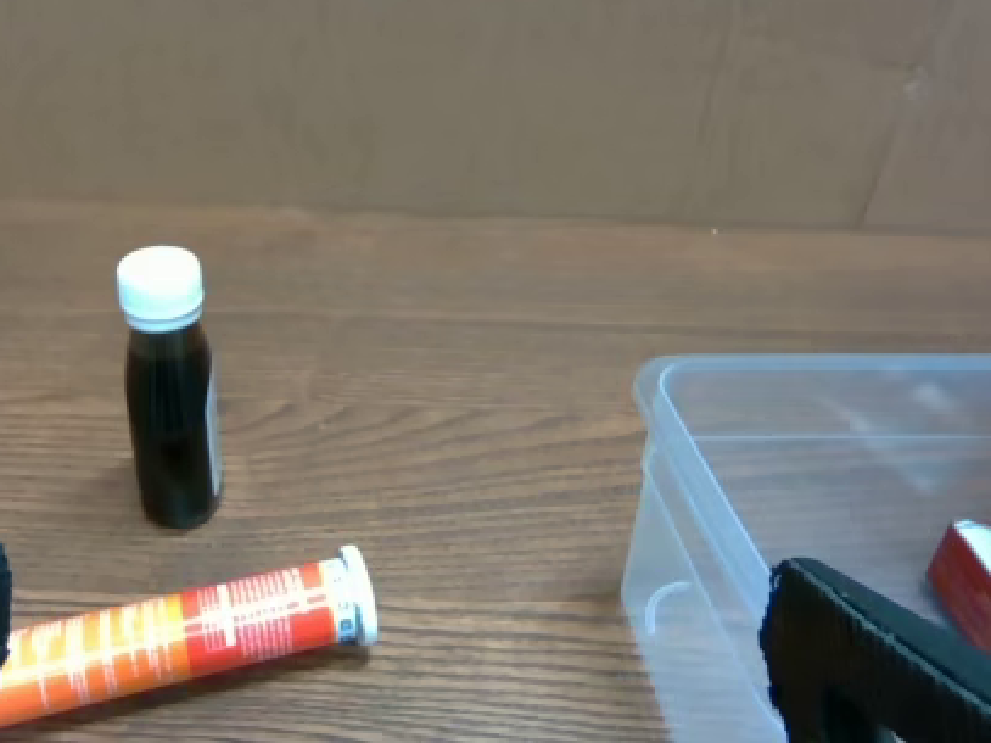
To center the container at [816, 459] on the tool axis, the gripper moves 15.5 cm right and 10.1 cm down.
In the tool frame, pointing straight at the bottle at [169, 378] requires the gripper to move down.
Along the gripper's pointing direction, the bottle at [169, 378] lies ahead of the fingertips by 17.9 cm.
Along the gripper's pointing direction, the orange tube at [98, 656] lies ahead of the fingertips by 10.2 cm.
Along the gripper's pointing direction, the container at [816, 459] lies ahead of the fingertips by 15.9 cm.
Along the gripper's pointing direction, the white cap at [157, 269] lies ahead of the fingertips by 19.1 cm.
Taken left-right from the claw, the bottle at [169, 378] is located 8.0 cm left.
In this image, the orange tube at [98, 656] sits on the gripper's left.
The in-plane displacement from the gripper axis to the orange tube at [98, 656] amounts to 9.0 cm left and 13.4 cm down.
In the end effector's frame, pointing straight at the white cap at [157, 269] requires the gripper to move down.
